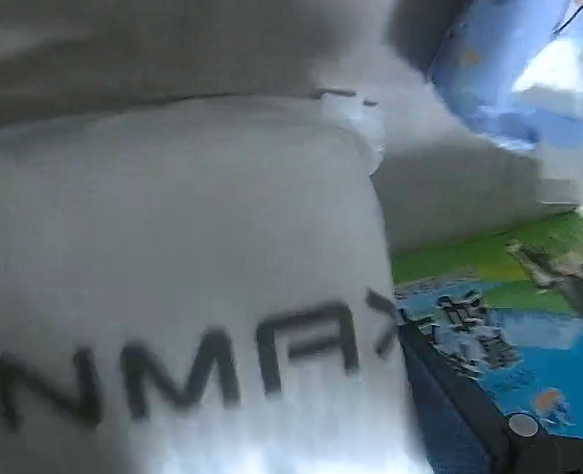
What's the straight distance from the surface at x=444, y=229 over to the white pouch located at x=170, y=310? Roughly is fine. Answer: ~16 cm
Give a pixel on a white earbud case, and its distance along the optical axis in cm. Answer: white earbud case not found
